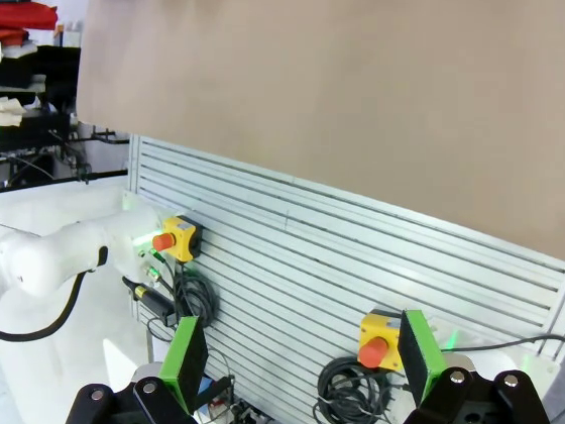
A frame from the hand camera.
Is point (x=33, y=61) more distant from the camera than 3 m? Return a boolean. -> false
depth of point (x=325, y=326) -> around 0.664 m
How far is point (x=361, y=121) from me, looking through this camera? -> around 0.412 m
What's the distance to point (x=545, y=204) from the camera position? -> around 0.308 m
How far is point (x=532, y=352) away from point (x=491, y=77)? -> around 0.411 m
